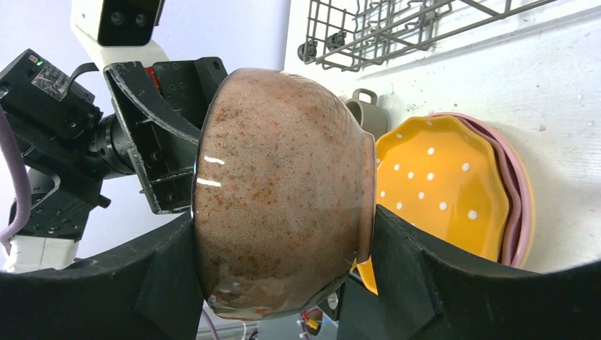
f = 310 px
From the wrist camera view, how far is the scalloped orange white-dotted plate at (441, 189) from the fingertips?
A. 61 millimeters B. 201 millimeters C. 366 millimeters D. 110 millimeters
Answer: B
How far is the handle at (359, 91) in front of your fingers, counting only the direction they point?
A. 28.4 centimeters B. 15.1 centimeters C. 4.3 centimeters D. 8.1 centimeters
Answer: A
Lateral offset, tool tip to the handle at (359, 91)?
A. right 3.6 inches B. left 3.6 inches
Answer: A
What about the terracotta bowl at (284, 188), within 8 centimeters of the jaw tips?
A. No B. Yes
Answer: B
